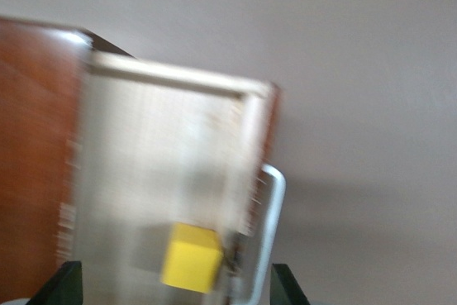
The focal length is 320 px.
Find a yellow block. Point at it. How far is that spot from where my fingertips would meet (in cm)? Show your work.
Where the fingertips would meet: at (177, 270), depth ≈ 16.4 cm
Yellow block: at (191, 257), depth ≈ 31.2 cm
Ahead = object depth - fingertip depth = 31.2 - 16.4 = 14.8 cm
Right of the fingertips ≈ 0.4 cm
Down from the fingertips ≈ 4.4 cm
Distance = √(ahead² + right² + down²) = √(14.8² + 0.4² + 4.4²) = 15.4 cm
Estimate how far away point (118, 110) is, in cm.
33.1
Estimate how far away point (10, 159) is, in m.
0.257
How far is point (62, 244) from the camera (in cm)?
27.1
